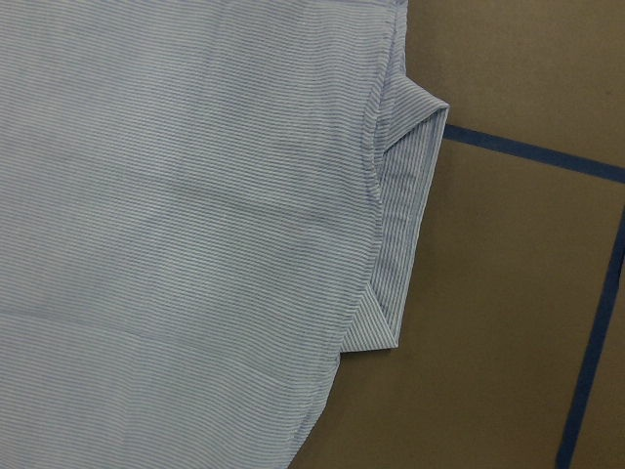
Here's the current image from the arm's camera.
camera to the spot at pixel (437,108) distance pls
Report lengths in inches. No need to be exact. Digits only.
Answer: 12
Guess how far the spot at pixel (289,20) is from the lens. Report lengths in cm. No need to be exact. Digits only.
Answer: 31
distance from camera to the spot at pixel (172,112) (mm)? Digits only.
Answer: 313
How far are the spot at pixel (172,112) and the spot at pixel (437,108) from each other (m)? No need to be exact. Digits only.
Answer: 0.18
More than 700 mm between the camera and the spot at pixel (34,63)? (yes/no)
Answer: No.
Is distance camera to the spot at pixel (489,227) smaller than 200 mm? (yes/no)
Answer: No.
